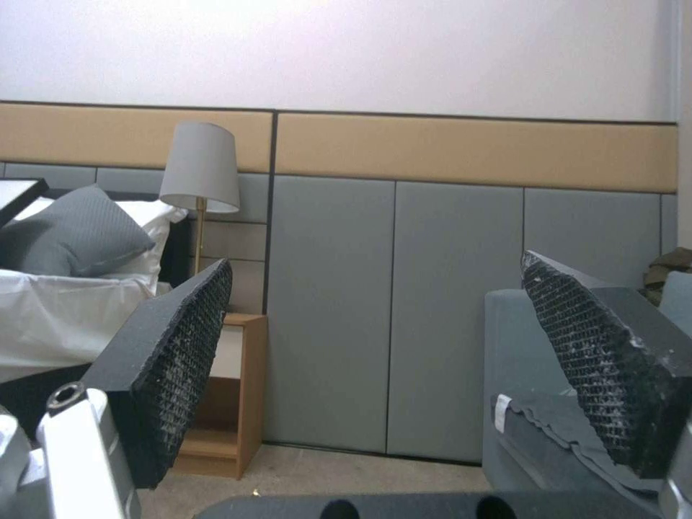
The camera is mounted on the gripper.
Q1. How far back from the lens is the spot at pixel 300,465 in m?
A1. 1.32 meters

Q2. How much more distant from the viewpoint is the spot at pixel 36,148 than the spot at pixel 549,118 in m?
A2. 0.22 meters

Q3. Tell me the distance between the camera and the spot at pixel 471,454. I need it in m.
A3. 1.41 meters

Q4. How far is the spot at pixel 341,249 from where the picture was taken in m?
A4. 1.50 meters

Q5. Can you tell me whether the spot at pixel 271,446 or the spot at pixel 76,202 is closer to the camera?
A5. the spot at pixel 76,202

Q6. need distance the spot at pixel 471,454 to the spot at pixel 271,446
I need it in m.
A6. 0.81 meters

